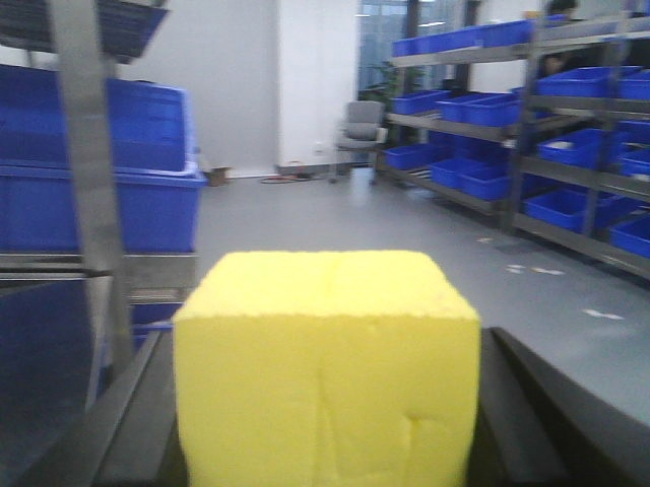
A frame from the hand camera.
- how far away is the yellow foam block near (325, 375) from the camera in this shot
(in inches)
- 3.0 inches
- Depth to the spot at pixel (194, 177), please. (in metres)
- 0.940 metres
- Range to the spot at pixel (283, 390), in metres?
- 0.077 metres
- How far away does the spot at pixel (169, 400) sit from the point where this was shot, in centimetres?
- 8.8 centimetres
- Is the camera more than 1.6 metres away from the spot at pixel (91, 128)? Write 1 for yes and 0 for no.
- 0
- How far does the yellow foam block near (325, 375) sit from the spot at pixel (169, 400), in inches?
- 1.2 inches
